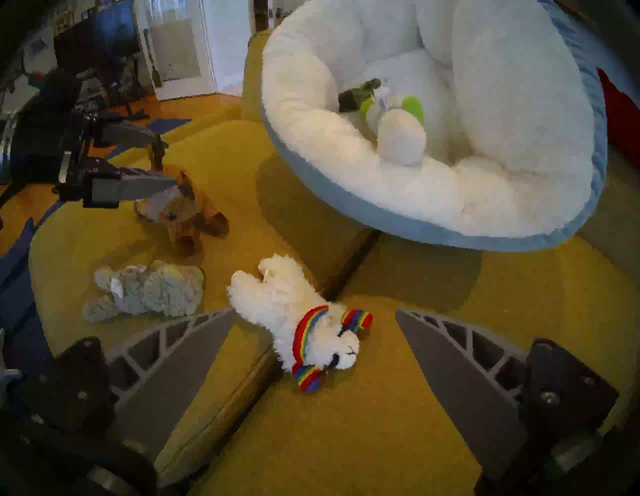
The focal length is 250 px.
how much deeper in the frame is the spot at (344,29) than the spot at (473,395)
[inches] Answer: 11.6
how much deeper in the frame is the spot at (272,86) than the white llama at (277,298)
[inches] Answer: 2.7
how much deeper in the frame is the spot at (371,289) than the spot at (163,185)
[inches] Answer: 3.3
how much deeper in the frame is the spot at (516,92) than the spot at (126,349)
[inches] Answer: 4.9
If you stretched a string from the spot at (126,349) straight to the white llama at (277,298), how long would it be, in inches? Answer: 7.7
Taking depth into account, what's the distance between the spot at (272,86) and the spot at (371,289), in inches? Answer: 12.3
